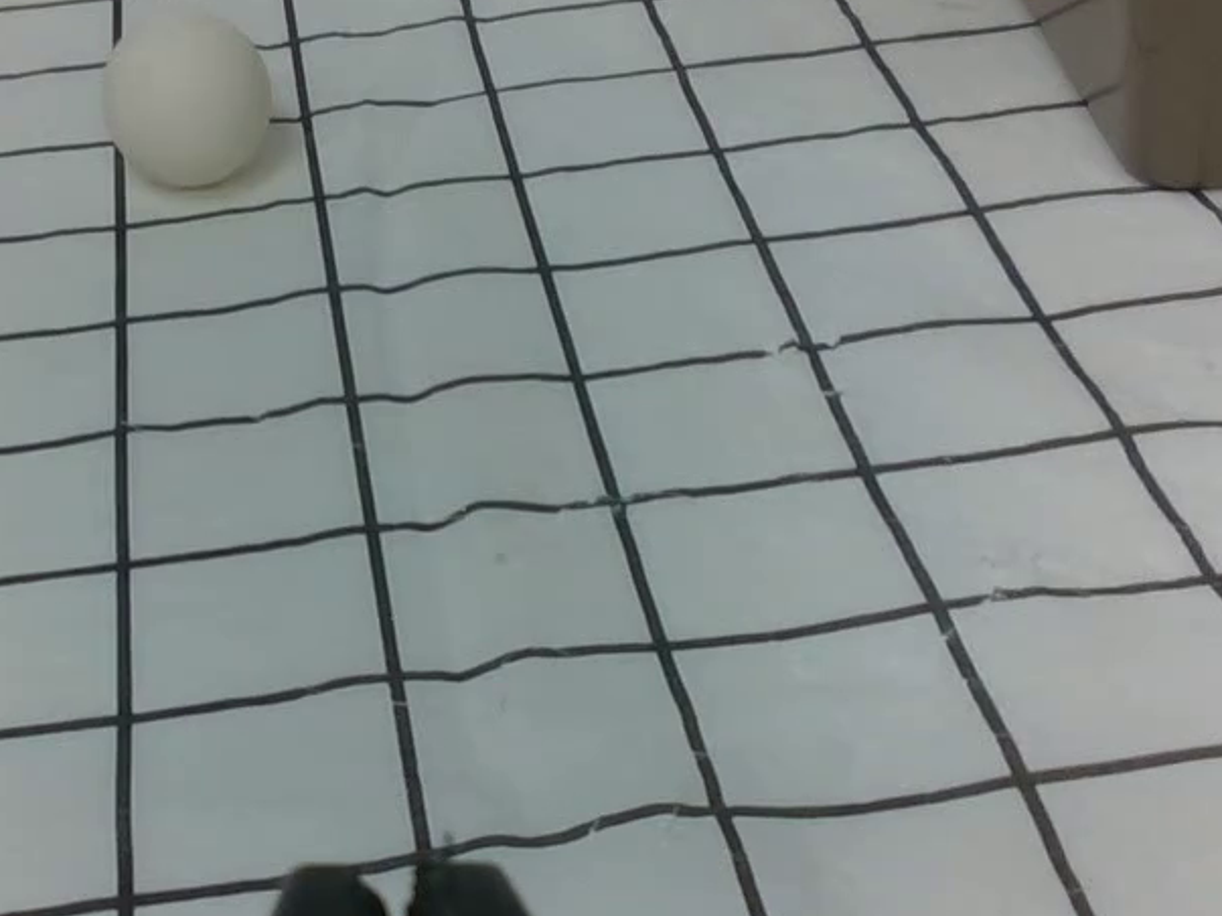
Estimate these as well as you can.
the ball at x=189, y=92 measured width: 4 centimeters
